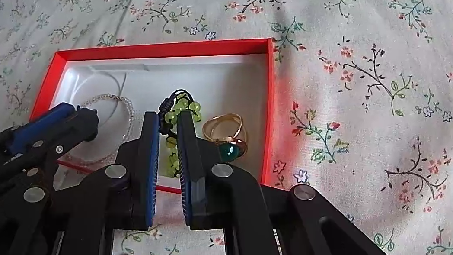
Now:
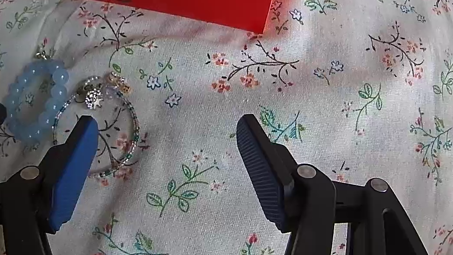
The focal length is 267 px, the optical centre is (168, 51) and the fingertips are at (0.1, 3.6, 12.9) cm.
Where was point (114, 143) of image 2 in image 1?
out of view
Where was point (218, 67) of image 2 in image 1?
[222, 247]
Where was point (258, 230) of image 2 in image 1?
out of view
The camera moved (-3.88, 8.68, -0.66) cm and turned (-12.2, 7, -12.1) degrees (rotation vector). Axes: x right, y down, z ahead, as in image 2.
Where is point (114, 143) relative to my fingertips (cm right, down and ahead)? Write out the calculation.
Same point in image 1: out of view, so can't triangulate
Depth ≈ 15.8 cm
Right of the camera ≈ -3.3 cm
Down from the camera ≈ 5.7 cm
From the fingertips = (right, down, depth) − fingertips = (-3.3, 5.7, 15.8) − (0.1, 3.6, 12.9) = (-3.4, 2.1, 2.9) cm
Between the fingers? no
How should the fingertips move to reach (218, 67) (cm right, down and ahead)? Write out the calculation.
Same point in image 1: (222, 247)
Lens distortion: too large to triangulate
Depth ≈ 16.8 cm
Right of the camera = (x − centre x) × depth ÷ focal length = (218 − 168) × 16.8 ÷ 267 = 3.1 cm
Down from the camera = (y − centre y) × depth ÷ focal length = (67 − 51) × 16.8 ÷ 267 = 1.0 cm
From the fingertips = (right, down, depth) − fingertips = (3.1, 1.0, 16.8) − (0.1, 3.6, 12.9) = (3.0, -2.6, 3.9) cm
Between the fingers? no
